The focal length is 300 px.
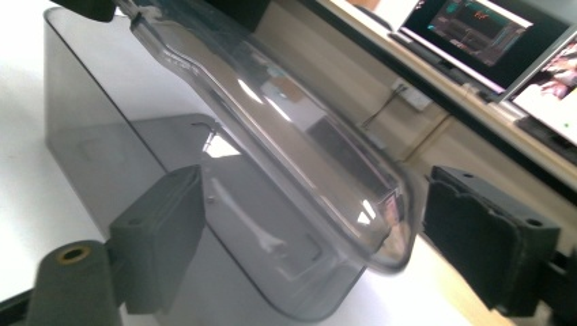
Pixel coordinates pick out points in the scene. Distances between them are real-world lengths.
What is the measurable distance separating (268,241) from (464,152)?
127.4 centimetres

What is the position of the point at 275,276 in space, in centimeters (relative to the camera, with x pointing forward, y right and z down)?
(23.3, -0.9, 9.0)

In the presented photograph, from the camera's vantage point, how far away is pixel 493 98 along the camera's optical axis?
139.7cm

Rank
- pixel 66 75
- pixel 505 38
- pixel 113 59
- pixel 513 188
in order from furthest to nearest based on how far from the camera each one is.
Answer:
pixel 505 38
pixel 513 188
pixel 113 59
pixel 66 75

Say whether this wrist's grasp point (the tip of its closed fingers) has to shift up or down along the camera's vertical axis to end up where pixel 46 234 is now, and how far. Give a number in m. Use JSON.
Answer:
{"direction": "down", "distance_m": 0.035}

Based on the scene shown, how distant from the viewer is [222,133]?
337 mm

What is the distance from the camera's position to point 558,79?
1.247 m

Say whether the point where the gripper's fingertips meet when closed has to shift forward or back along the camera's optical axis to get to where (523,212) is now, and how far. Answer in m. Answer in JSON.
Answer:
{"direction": "back", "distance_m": 0.045}

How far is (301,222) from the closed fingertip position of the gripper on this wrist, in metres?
0.184

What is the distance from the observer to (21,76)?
10.20 inches

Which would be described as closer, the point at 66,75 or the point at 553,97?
the point at 66,75

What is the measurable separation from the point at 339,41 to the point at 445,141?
67.4 centimetres

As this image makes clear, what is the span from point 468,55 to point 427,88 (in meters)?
0.714

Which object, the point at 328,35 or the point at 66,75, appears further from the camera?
the point at 328,35

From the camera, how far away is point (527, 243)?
2.45 inches

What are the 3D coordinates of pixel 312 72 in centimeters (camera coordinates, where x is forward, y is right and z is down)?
(153.6, 13.0, -47.3)

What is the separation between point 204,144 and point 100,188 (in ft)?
0.454

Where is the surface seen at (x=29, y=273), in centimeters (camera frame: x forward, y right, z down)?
(16.2, -14.2, 6.1)

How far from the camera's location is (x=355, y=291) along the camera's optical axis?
26.1 cm

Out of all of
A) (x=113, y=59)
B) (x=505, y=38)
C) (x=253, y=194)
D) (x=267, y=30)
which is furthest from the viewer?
(x=267, y=30)

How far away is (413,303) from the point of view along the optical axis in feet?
0.926

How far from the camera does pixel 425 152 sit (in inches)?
53.04

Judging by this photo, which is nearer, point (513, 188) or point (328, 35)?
point (513, 188)

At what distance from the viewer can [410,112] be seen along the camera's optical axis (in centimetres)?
131.4

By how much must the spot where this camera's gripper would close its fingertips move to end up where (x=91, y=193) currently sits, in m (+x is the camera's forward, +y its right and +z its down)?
(0.077, -0.135, 0.011)

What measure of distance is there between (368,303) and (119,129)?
9.30 inches

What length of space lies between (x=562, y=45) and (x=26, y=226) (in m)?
1.752
